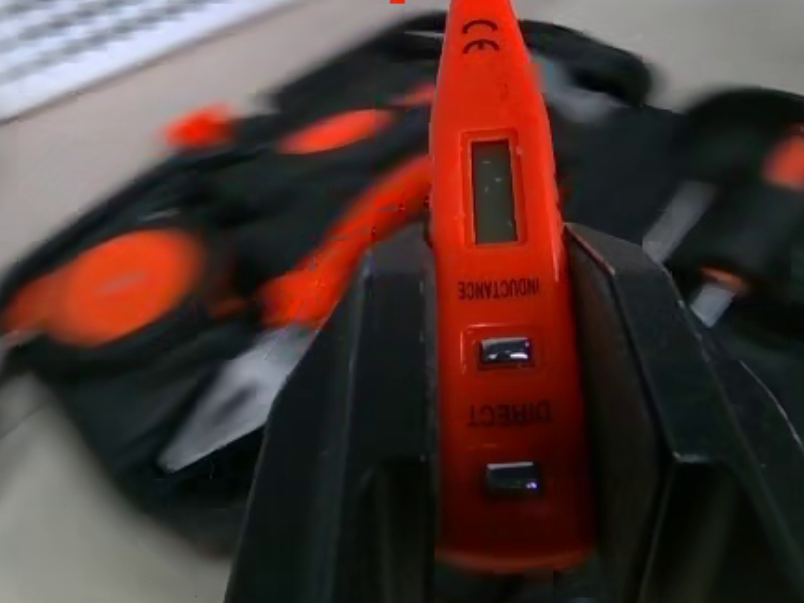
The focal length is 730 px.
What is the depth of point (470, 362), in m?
0.079
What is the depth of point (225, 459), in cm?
18.8
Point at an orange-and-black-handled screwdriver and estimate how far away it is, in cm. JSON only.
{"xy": [515, 488], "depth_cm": 7.4}
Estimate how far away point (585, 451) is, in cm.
7.5
